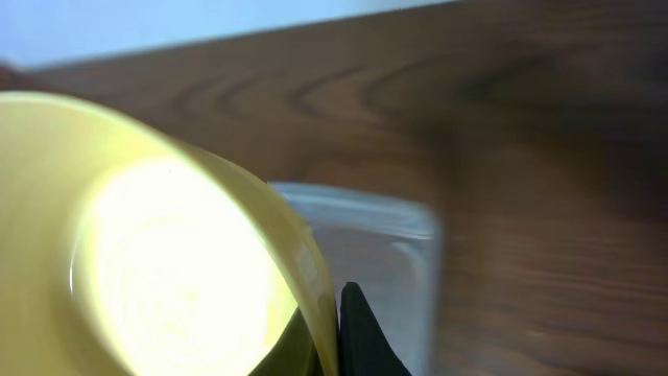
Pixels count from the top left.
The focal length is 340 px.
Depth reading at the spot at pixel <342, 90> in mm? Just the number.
373
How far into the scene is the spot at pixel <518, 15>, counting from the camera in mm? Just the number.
317
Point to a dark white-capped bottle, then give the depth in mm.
Not in this picture
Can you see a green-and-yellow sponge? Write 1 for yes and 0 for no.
0
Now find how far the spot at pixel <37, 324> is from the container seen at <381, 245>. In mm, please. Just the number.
250
